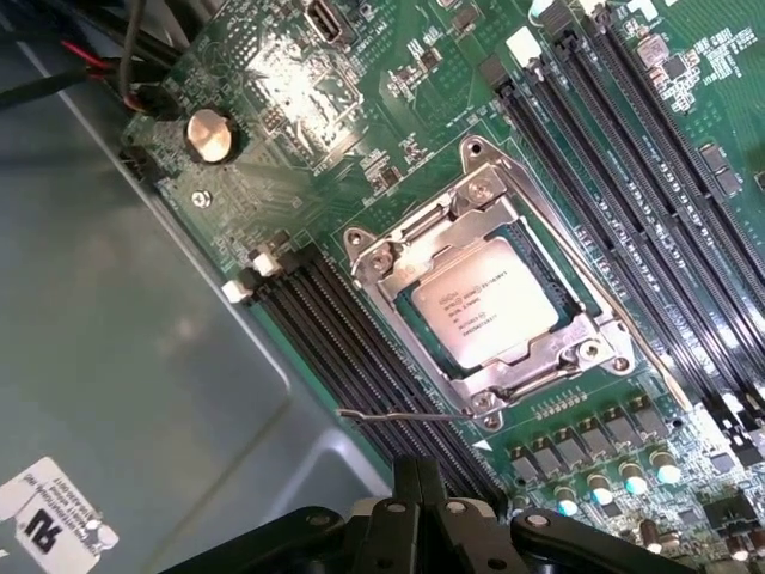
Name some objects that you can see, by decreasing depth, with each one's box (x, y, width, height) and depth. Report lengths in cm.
black memory slot: [258, 248, 248, 261]; 20.1 cm
silver screw: [191, 190, 22, 19]; 20.0 cm
silver screw: [483, 415, 18, 15]; 19.8 cm
small cylindrical capacitor: [639, 519, 23, 35]; 19.1 cm
small cylindrical capacitor: [555, 487, 24, 30]; 19.1 cm
small cylindrical capacitor: [587, 474, 27, 32]; 18.5 cm
small cylindrical capacitor: [619, 462, 29, 33]; 18.0 cm
small cylindrical capacitor: [726, 536, 23, 26]; 17.5 cm
small cylindrical capacitor: [650, 451, 31, 33]; 17.3 cm
metal CPU socket bracket: [343, 136, 293, 294]; 17.1 cm
silver screw: [467, 179, 27, 24]; 16.1 cm
black memory slot: [494, 78, 267, 388]; 16.0 cm
black memory slot: [528, 73, 220, 310]; 15.3 cm
black memory slot: [589, 13, 176, 302]; 14.5 cm
green motherboard: [124, 0, 641, 569]; 14.4 cm
black memory slot: [558, 35, 207, 337]; 14.2 cm

